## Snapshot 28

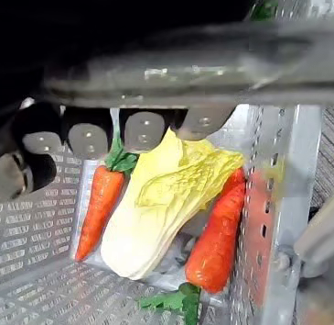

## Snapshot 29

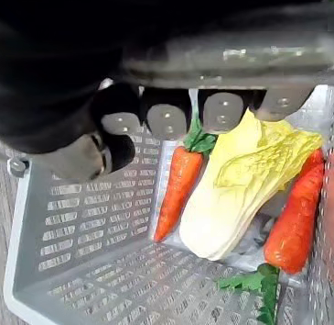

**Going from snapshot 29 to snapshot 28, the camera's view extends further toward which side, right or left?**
Right.

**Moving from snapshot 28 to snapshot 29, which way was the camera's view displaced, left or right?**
Left.

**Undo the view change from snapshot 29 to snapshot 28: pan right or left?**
Left.

